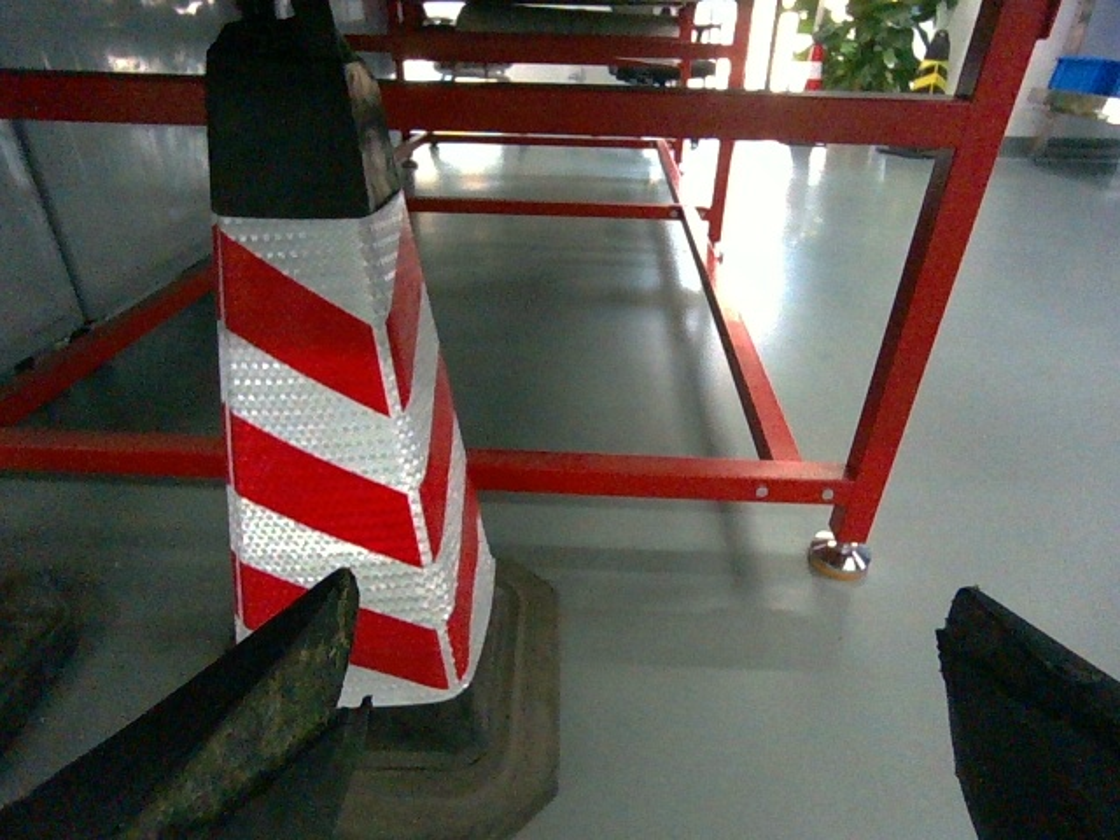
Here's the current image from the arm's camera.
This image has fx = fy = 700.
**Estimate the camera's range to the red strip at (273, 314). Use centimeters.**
46.8 centimeters

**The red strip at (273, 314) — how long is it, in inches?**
4.8 inches

